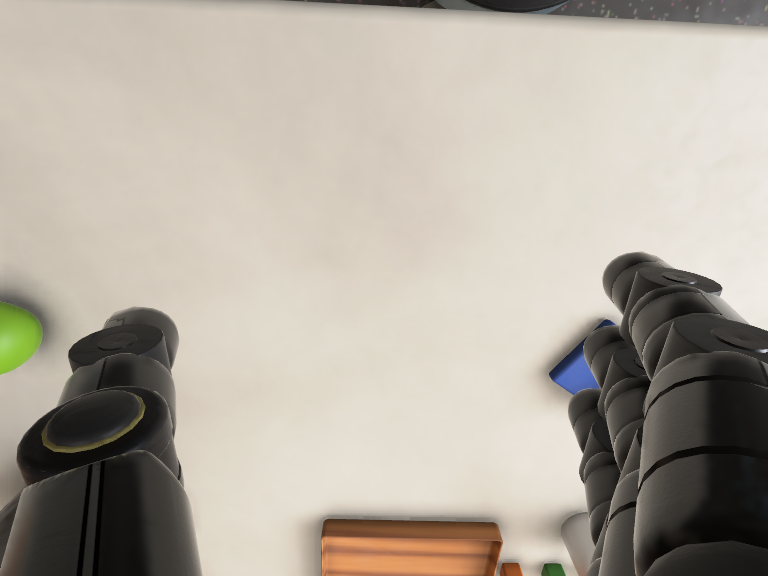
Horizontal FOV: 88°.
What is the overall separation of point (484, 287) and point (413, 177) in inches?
5.93

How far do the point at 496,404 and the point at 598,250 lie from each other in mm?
231

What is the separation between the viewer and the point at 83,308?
46.4 cm

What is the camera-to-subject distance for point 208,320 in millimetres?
472

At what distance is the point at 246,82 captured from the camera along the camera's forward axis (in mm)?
375

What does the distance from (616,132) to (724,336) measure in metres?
0.390

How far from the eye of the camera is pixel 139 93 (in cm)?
37.7

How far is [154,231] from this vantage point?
0.429m

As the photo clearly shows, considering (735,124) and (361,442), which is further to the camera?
(361,442)

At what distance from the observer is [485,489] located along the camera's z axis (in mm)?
587

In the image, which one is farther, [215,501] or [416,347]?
[215,501]

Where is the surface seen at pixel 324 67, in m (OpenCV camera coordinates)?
(-0.056, -0.206, 0.370)

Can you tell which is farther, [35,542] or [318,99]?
[318,99]

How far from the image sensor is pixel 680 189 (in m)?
0.418

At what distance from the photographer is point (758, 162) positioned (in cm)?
40.8

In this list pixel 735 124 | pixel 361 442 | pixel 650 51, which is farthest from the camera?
pixel 361 442

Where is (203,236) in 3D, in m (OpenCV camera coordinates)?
(-0.197, -0.056, 0.432)

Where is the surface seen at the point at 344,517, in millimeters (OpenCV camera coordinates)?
(-60, 351, 607)

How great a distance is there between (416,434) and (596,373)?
43.5cm

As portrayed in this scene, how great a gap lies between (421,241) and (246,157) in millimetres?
201

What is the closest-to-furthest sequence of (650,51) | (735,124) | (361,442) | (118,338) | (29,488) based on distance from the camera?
(29,488)
(118,338)
(650,51)
(735,124)
(361,442)

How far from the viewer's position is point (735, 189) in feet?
1.374

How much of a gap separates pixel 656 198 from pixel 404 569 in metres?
0.654
